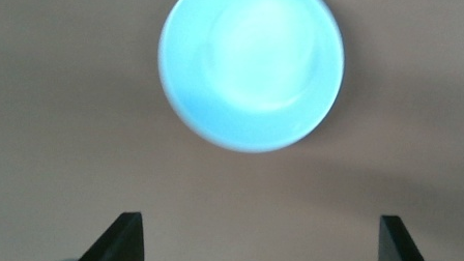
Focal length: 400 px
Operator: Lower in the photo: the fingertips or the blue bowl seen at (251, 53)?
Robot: In the photo, the fingertips appear lower than the blue bowl seen at (251, 53).
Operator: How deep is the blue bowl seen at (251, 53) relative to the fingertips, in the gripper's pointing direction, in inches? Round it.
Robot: 6 in along the approach axis.
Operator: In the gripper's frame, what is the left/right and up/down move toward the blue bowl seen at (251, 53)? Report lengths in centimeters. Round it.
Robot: Move 2 cm left and 6 cm up.
